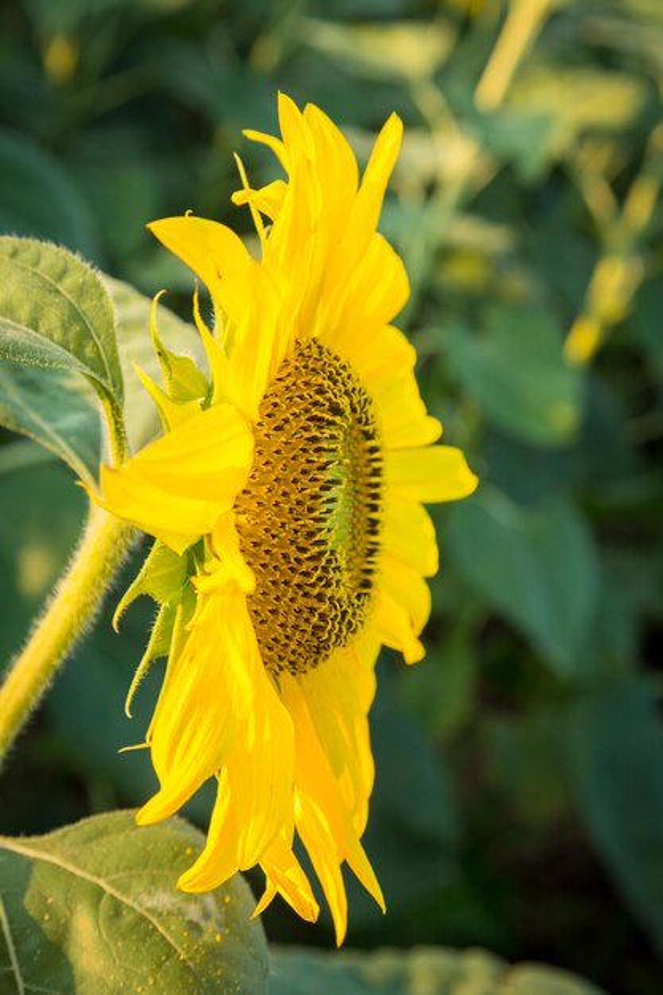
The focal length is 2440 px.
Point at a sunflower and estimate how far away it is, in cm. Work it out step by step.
Location: (288, 522)
Edges: (256, 909), (314, 108)
Size in the image = √((314 - 256)² + (909 - 108)²) = 803 px
Real size ≈ 18.4 cm
Depth = focal length · real size / size in the image = 2440 · 18.4 / 803 = 55.9 cm
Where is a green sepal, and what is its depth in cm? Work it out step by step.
Location: (164, 619)
Edges: (129, 717), (174, 553)
Size in the image = √((174 - 129)² + (717 - 553)²) = 170 px
Real size ≈ 3.6 cm
Depth = focal length · real size / size in the image = 2440 · 3.6 / 170 = 51.7 cm
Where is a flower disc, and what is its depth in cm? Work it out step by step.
Location: (312, 509)
Edges: (302, 671), (318, 344)
Size in the image = √((318 - 302)² + (671 - 344)²) = 327 px
Real size ≈ 7.8 cm
Depth = focal length · real size / size in the image = 2440 · 7.8 / 327 = 58.2 cm
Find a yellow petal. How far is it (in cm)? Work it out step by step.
Location: (250, 792)
Edges: (217, 886), (266, 673)
Size in the image = √((266 - 217)² + (886 - 673)²) = 219 px
Real size ≈ 4.7 cm
Depth = focal length · real size / size in the image = 2440 · 4.7 / 219 = 52.4 cm
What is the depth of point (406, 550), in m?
0.636
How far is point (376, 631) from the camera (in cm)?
61.9
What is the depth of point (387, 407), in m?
0.627
